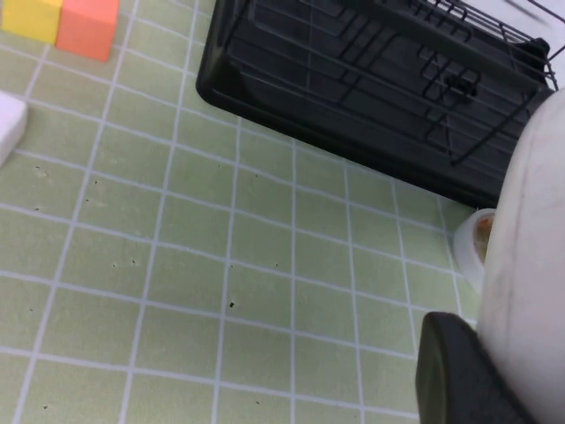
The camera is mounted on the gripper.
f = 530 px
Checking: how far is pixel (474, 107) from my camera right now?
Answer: I'd estimate 56.4 centimetres.
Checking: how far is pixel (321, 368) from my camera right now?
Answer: I'd estimate 34.0 centimetres.
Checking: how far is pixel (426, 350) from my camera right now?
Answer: I'd estimate 10.6 centimetres.
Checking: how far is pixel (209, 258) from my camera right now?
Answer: I'd estimate 34.8 centimetres.
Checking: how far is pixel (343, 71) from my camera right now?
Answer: I'd estimate 48.0 centimetres.
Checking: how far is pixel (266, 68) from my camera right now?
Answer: I'd estimate 42.8 centimetres.
